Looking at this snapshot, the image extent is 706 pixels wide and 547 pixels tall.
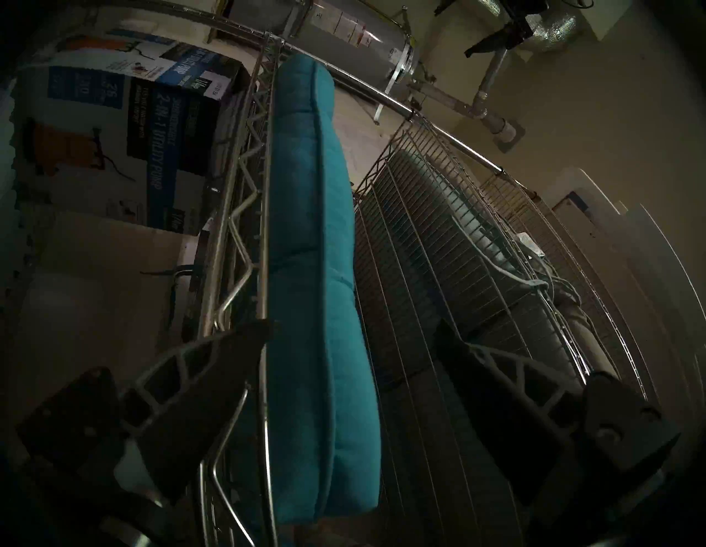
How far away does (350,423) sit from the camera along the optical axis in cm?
12.5

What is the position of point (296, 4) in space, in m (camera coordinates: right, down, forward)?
(-0.343, -1.677, 1.426)

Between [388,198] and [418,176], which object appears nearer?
[418,176]

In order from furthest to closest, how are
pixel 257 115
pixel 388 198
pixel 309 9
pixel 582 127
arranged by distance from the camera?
1. pixel 582 127
2. pixel 309 9
3. pixel 388 198
4. pixel 257 115

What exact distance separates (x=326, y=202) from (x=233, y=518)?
0.176m

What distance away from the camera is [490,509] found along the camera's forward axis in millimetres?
310

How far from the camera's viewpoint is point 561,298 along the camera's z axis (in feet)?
1.401

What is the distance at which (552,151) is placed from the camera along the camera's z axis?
2.032 meters

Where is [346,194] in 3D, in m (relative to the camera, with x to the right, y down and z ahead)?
(-0.003, -0.061, 0.224)

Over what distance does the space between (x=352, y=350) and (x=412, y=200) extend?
0.509 m

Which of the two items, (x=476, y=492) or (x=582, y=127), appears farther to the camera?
(x=582, y=127)

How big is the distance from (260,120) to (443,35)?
2.979 metres

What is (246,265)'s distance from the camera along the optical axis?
13.6 centimetres

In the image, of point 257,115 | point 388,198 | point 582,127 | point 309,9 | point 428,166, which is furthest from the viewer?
point 582,127

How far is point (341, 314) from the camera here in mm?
154

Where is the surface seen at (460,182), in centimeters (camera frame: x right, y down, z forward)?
(20.9, -15.9, 48.7)

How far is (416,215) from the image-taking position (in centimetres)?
57.4

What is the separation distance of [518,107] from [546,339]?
2.962 metres

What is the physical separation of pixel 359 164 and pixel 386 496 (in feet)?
4.974

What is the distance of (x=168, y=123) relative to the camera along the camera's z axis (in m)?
0.292

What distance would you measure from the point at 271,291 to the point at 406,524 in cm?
58.7

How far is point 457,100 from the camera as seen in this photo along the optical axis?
227.0 centimetres

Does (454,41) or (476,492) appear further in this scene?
(454,41)
